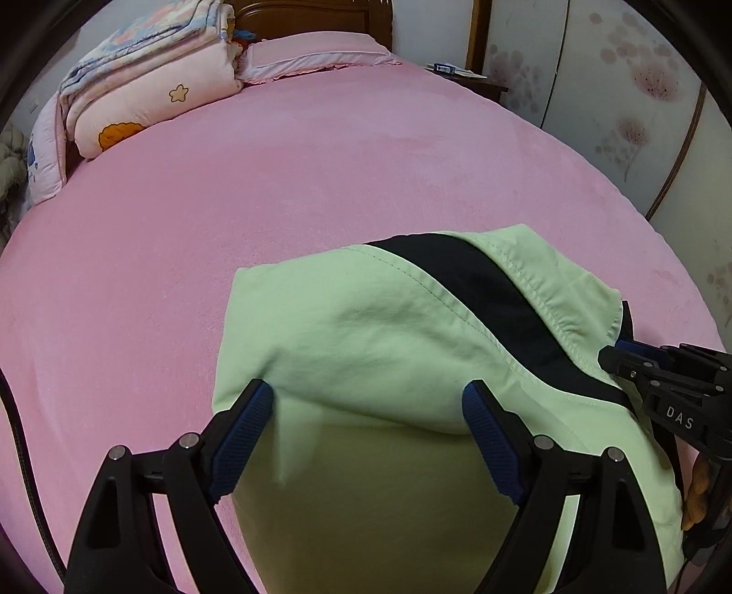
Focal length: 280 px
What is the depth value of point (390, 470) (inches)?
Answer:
5.4 in.
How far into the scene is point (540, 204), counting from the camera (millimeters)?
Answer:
333 mm.
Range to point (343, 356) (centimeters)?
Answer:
14.3 cm.
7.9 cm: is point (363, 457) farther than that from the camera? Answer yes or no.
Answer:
Yes.
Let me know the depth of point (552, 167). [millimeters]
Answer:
411 mm.
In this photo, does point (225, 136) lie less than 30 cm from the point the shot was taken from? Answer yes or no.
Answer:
No.
